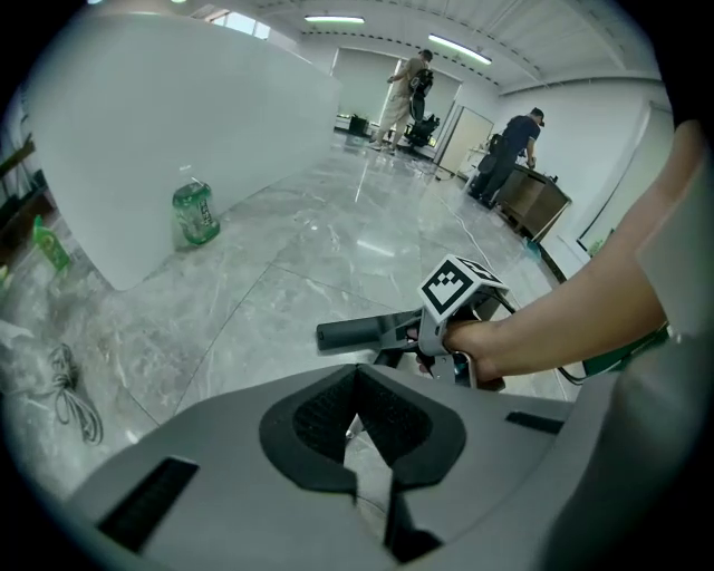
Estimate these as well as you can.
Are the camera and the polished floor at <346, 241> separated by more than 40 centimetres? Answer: yep
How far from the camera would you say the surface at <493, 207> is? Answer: 192.2 centimetres
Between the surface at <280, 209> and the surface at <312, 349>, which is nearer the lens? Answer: the surface at <312, 349>
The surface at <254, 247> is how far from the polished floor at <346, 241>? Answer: 26.1 centimetres
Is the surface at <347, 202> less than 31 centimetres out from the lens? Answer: nope
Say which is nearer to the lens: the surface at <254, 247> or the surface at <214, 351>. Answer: the surface at <214, 351>
